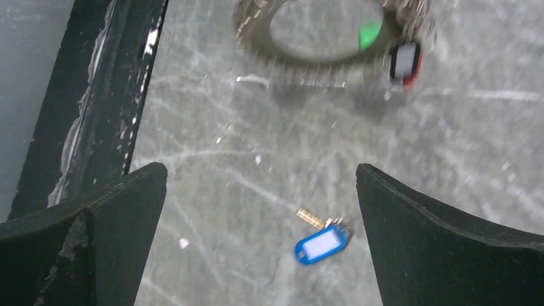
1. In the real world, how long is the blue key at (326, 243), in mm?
51 millimeters
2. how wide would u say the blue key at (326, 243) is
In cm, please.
2.2 centimeters
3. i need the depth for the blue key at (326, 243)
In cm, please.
29.3 centimeters
